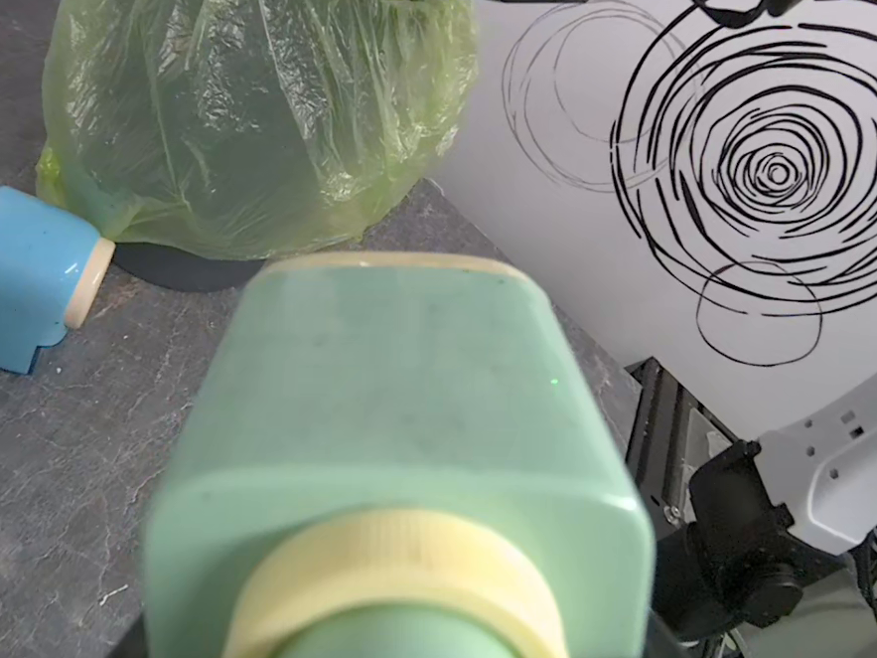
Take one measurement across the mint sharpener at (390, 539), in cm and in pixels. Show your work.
True size ≈ 5.3 cm
Edge pixels: (141, 539), (654, 539)
Apparent size = 654 - 141 = 513 px
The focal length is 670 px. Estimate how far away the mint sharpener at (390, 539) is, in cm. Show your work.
Depth = focal length * true size / apparent size = 670 * 5.3 / 513 = 6.9 cm
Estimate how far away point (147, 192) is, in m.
0.333
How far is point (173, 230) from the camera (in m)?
0.361
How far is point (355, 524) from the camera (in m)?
0.066
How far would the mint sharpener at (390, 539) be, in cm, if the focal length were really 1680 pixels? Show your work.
Depth = focal length * true size / apparent size = 1680 * 5.3 / 513 = 17.4 cm
